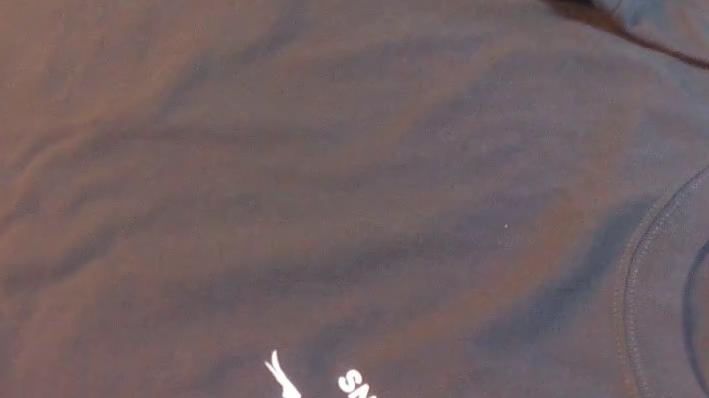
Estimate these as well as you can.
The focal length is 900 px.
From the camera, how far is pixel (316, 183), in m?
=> The camera is 0.385 meters from pixel (316, 183).
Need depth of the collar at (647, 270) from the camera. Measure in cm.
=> About 37.8 centimeters.
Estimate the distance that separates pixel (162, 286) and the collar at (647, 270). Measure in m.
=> Somewhere around 0.196 meters.
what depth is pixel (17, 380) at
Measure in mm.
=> 339 millimeters or so.
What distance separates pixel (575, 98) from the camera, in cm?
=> Depth: 41.0 centimeters.
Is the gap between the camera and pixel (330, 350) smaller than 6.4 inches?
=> nope
